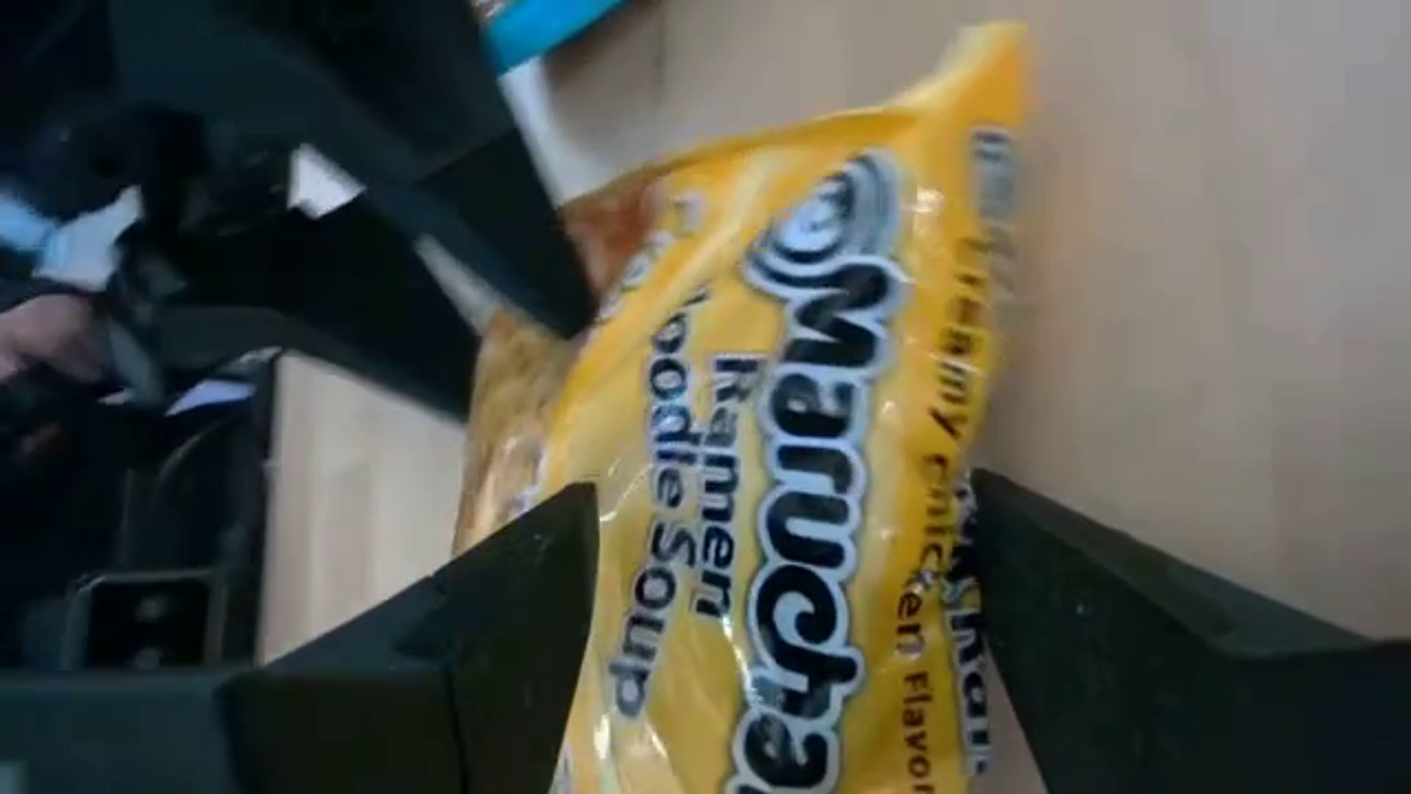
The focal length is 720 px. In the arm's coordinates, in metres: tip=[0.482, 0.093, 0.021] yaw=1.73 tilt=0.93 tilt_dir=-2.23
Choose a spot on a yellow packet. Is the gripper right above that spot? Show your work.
Yellow packet: pixel (772, 420)
Spot straight below the gripper: (773, 520)
Gap right in the picture ≈ 0.011 m
Gap up in the picture ≈ 0.011 m
Picture right, in the arm's axes = (cos(yaw), sin(yaw)) = (cos(1.73), sin(1.73)) = (-0.159, 0.987)
Picture up, in the arm's axes = (-sin(yaw), cos(yaw)) = (-0.987, -0.159)
Move = gap right * picture right + gap up * picture up = 0.011 * (-0.159, 0.987) + 0.011 * (-0.987, -0.159) = (-0.013, 0.009) m
New position = tip + move = (0.482, 0.093) + (-0.013, 0.009) = (0.469, 0.102) m
Distance to move = sqrt((-0.013)^2 + 0.009^2) = 0.016 m
Lined up (within 0.02 m)? 0.016 < 0.02, so yes
